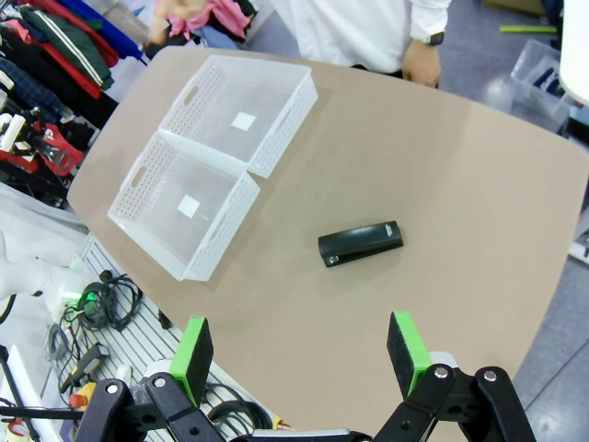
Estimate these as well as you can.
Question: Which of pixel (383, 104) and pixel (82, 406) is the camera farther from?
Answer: pixel (82, 406)

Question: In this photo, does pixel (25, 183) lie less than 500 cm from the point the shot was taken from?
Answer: yes

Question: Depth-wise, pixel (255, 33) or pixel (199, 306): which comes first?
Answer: pixel (199, 306)

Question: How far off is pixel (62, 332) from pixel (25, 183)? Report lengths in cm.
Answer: 195.8

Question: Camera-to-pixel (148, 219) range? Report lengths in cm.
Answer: 68.7

